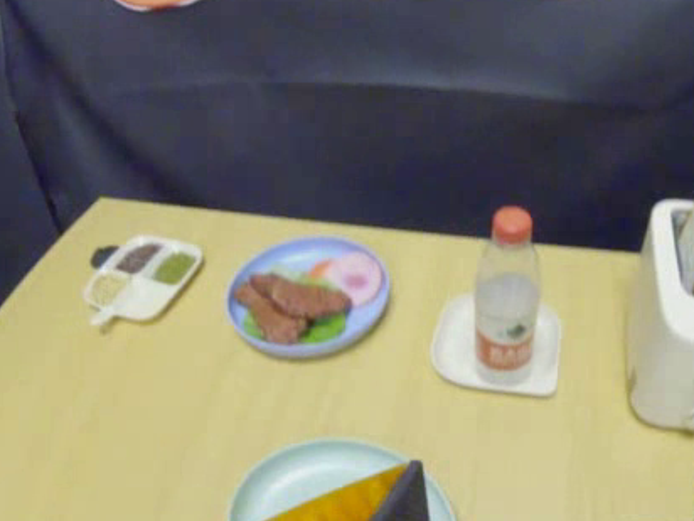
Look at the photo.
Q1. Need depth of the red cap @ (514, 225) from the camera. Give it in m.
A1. 0.40 metres.

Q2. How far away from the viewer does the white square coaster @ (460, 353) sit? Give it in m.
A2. 0.58 metres.

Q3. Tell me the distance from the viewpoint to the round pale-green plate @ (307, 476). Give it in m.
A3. 0.48 metres.

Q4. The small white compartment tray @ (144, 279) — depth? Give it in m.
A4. 0.73 metres.

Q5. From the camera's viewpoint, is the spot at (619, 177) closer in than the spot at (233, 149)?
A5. Yes.

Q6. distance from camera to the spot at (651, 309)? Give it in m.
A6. 0.42 metres.

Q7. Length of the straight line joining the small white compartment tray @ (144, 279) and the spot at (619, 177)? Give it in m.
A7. 0.70 metres.

